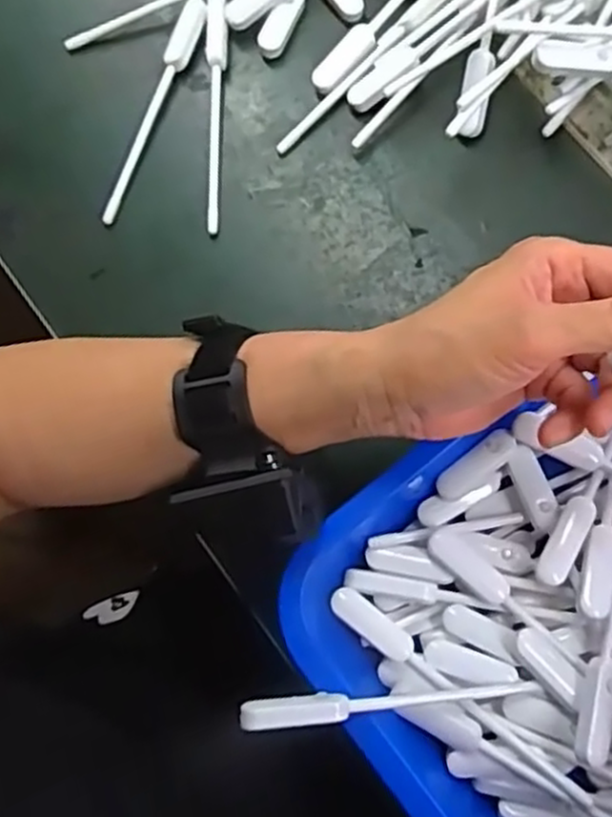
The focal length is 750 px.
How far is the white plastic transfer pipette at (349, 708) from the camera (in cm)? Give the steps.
Opposite edges: (239, 717), (525, 689)
True size ≈ 12.6 cm
Apparent size = √((525 − 239)² + (717 − 689)²) = 287 px
Depth = focal length × true size / apparent size = 750 × 12.6 / 287 = 32.9 cm
